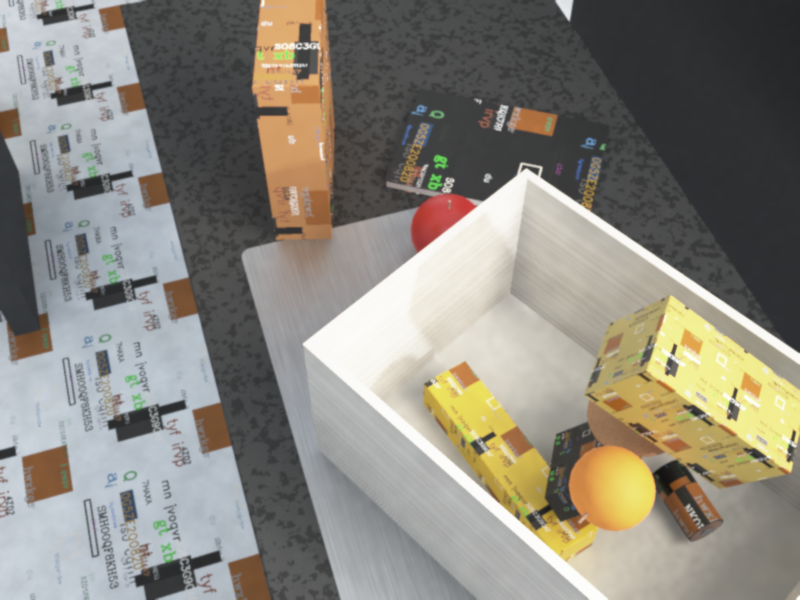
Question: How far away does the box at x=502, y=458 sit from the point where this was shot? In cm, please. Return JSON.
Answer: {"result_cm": 83.7}

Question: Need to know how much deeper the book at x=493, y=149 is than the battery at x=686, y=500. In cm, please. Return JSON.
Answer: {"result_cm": 27.4}

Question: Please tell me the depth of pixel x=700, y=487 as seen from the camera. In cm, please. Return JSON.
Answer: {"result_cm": 83.4}

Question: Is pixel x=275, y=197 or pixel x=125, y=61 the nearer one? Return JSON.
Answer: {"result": "pixel x=275, y=197"}

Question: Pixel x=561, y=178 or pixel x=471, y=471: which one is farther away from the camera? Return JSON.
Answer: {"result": "pixel x=561, y=178"}

